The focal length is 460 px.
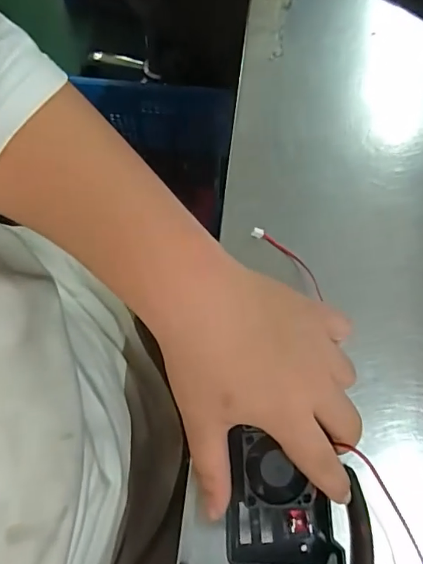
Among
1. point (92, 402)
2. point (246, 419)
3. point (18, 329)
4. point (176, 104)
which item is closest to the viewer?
point (246, 419)

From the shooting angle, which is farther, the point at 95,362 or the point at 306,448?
the point at 95,362

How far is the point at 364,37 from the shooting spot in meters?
0.389

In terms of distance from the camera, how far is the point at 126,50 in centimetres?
116.7

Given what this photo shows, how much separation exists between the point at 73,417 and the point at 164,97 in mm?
778

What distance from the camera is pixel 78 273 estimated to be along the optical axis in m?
0.473

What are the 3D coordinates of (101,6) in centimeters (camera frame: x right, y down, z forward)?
(-20.6, -51.9, 82.1)

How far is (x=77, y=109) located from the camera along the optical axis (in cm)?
29.5

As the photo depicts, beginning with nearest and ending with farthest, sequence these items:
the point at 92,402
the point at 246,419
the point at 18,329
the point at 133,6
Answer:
1. the point at 246,419
2. the point at 18,329
3. the point at 92,402
4. the point at 133,6

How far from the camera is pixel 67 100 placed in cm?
29.0

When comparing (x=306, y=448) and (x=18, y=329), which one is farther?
(x=18, y=329)

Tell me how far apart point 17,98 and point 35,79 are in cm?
1.9

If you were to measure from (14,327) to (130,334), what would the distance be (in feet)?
0.618

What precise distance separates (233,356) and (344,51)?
0.290 metres

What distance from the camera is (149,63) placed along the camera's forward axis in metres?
1.127

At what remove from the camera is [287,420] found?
0.825ft

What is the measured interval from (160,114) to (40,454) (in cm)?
82.4

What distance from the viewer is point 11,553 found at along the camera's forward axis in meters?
0.265

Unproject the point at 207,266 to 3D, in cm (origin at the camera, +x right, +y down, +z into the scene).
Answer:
(-0.2, -1.0, 26.3)

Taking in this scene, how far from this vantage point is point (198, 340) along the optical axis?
10.14 inches

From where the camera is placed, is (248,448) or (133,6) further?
(133,6)

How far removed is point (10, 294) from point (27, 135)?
0.098 m

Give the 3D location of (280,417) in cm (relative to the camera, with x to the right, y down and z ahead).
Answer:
(3.7, 7.1, 25.1)
